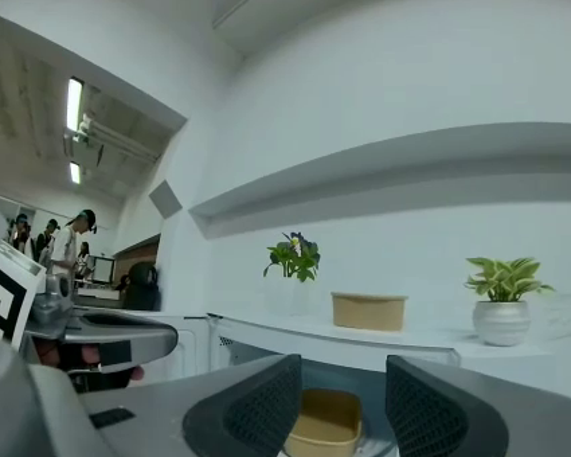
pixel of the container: (x=323, y=425)
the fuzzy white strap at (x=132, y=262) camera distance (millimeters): not in frame
